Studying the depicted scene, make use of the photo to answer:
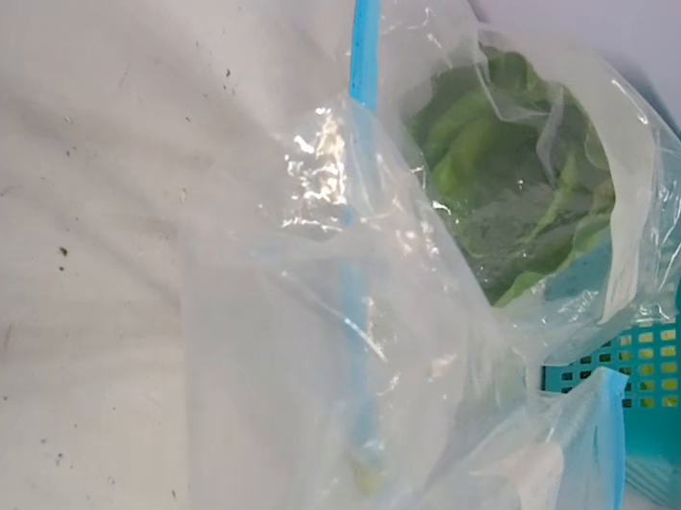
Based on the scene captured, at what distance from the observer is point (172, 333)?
232 mm

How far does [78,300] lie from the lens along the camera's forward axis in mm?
200

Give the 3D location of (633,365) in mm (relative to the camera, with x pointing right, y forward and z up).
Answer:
(192, 484, -73)

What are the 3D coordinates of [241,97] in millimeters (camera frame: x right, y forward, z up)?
(-45, 283, 64)

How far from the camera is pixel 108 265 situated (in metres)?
0.213

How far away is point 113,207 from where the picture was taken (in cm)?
21.8

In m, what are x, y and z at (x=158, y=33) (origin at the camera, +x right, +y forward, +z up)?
(-0.072, 0.248, 0.081)

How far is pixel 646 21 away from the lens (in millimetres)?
527

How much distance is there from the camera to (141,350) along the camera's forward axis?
219 mm

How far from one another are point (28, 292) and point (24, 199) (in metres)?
0.028

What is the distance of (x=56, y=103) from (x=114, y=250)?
1.95 inches

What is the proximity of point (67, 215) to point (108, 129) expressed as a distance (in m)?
0.036

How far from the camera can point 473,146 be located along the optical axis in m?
0.370

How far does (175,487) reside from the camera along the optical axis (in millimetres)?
224

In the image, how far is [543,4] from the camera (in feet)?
1.723
